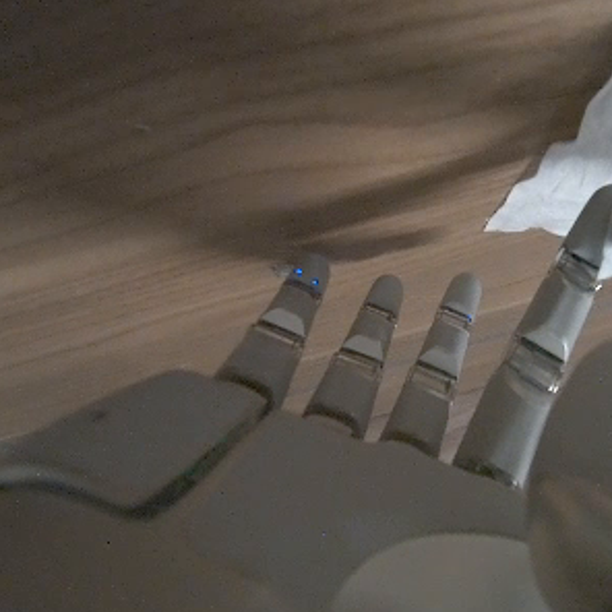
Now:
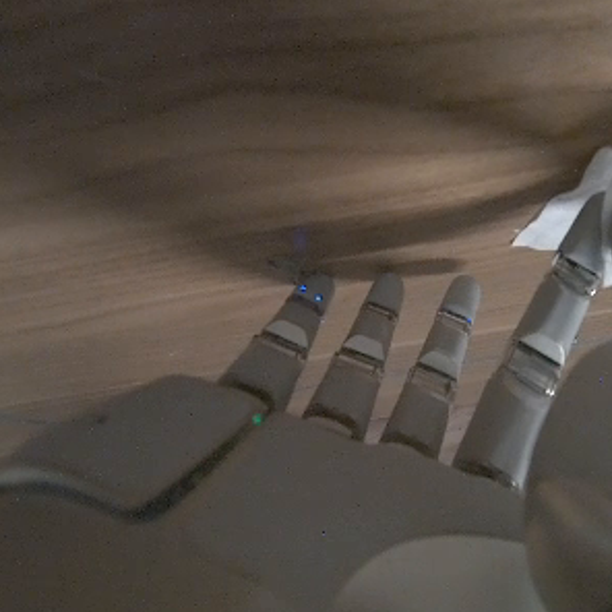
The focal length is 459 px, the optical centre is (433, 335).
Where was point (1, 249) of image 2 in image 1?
[34, 272]
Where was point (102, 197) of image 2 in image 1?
[129, 214]
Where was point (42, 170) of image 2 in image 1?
[78, 194]
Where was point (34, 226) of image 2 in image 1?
[66, 247]
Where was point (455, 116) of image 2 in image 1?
[440, 109]
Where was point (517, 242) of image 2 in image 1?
[500, 218]
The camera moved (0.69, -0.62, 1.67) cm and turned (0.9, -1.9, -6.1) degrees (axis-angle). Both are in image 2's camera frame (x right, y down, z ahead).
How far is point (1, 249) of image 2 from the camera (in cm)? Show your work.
Same point in image 1: (34, 272)
Lens distortion: small, but non-square pixels can throw off triangulation
Depth by eye ≈ 13.6 cm
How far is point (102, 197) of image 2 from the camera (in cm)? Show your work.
Same point in image 1: (129, 214)
Lens distortion: small, but non-square pixels can throw off triangulation
Depth by eye ≈ 12.2 cm
